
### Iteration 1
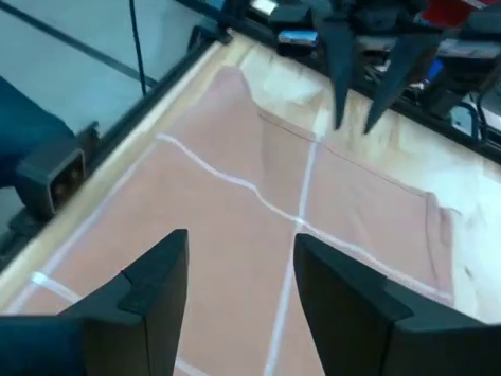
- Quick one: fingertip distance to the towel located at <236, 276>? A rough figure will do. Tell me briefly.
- I'd put it at 20 centimeters.

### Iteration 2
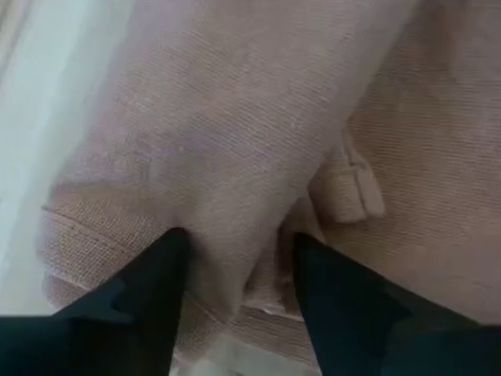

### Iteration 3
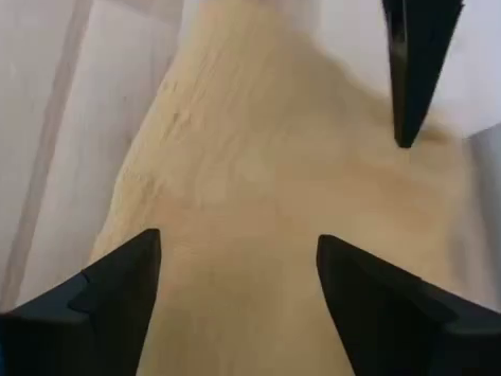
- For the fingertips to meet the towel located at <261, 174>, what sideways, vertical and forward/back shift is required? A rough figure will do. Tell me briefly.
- 1 centimeter to the right, 0 centimeters up and 6 centimeters forward in the gripper frame.
